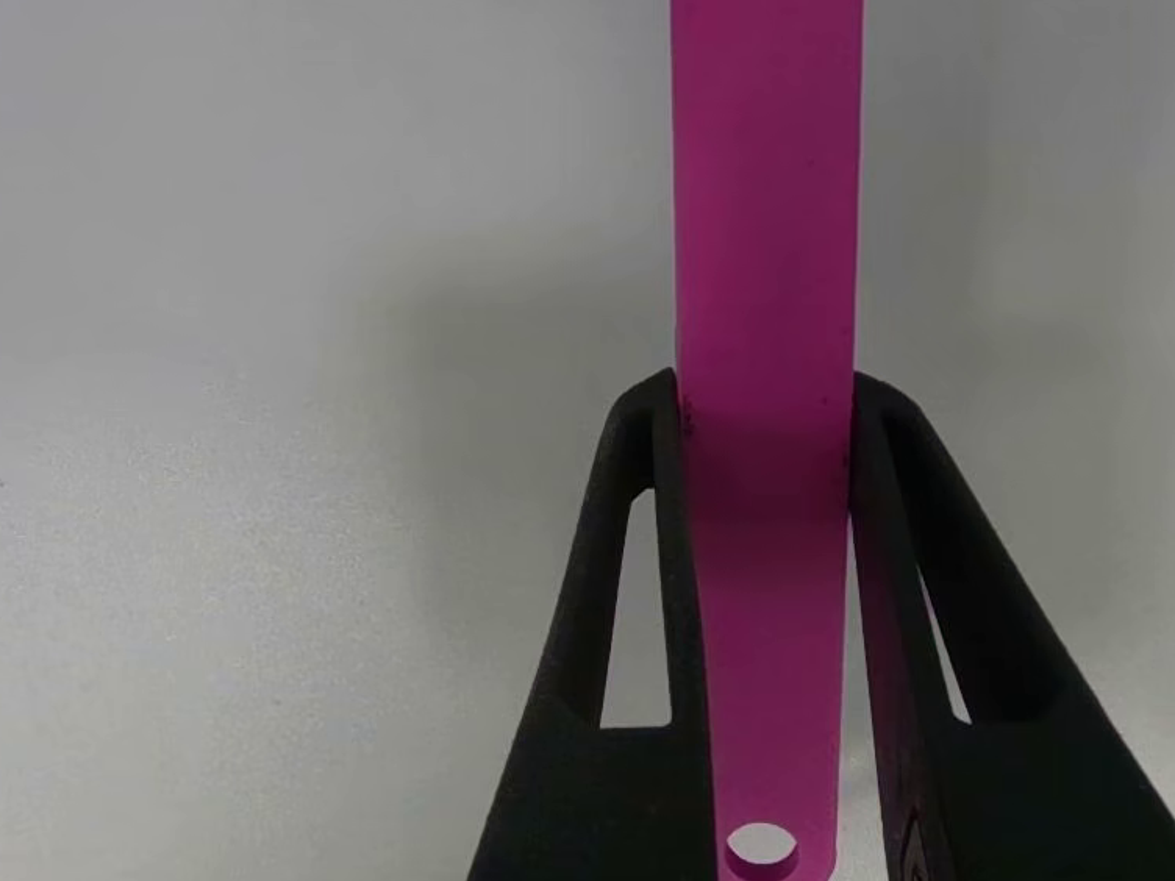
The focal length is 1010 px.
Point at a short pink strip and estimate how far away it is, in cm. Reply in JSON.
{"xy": [764, 361], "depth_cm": 11.5}
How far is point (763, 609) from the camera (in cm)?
12.5
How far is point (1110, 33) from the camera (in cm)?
13.8
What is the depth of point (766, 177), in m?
0.11
